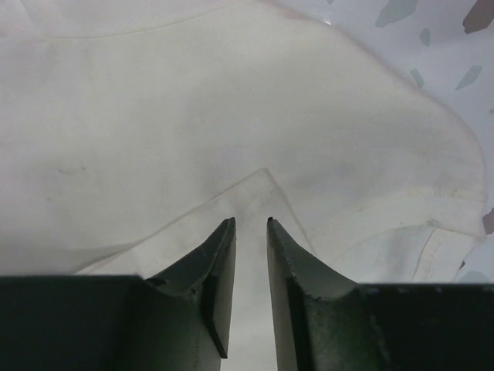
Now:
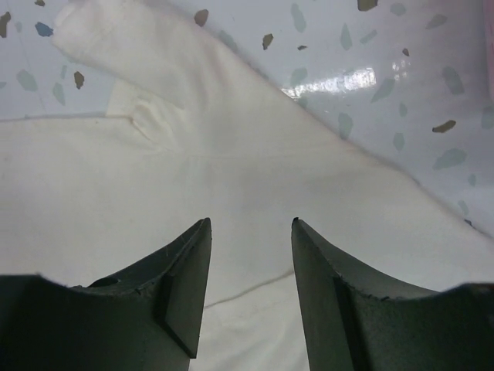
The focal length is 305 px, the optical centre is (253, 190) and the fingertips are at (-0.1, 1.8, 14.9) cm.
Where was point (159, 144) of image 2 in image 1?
[10, 26]
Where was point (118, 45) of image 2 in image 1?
out of view
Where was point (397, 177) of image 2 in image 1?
[332, 41]
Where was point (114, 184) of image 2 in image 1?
out of view
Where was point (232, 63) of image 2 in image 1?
out of view
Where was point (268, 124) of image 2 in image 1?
out of view
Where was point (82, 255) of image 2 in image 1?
out of view
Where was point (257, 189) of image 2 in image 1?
[152, 77]
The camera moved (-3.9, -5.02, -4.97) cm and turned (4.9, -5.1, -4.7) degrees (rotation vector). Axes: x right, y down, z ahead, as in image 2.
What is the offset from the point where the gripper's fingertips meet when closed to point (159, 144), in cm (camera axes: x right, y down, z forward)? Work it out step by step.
In image 1: (10, 26)
Lens distortion: small
Without the rotation = (10, 26) rotated by (-4.9, 5.1, 4.7) degrees = (72, 51)
Parallax in y = 51 - 144 = -93 px
Pixels from centre = 51 - 190 = -139 px
Depth = (focal length * move down - pixels from centre * move ahead) / parallax = (305 * (-5.02) - (-139) * (-4.97)) / (-93) = (-1531.1 - 690.83) / (-93) = -2221.93 / (-93) = 23.9 cm
Right of the camera = (x - centre x) * depth / focal length = (159 - 253) * 23.9 / 305 = -7.4 cm
Down from the camera = (y - centre y) * depth / focal length = (144 - 190) * 23.9 / 305 = -3.6 cm
Offset = (right, down, depth) - fingertips = (-7.4, -3.6, 23.9) - (-0.1, 1.8, 14.9) = (-7.3, -5.4, 9.0) cm
Would closing now pinch that exact spot? no
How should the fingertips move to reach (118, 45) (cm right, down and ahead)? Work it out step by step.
In image 1: out of view, so can't triangulate
Estimated depth: about 21.6 cm
Right of the camera: about -9.7 cm
Down from the camera: about -10.4 cm
Offset = (right, down, depth) - fingertips = (-9.7, -10.4, 21.6) - (-0.1, 1.8, 14.9) = (-9.6, -12.2, 6.7) cm
Would closing now pinch that exact spot? no
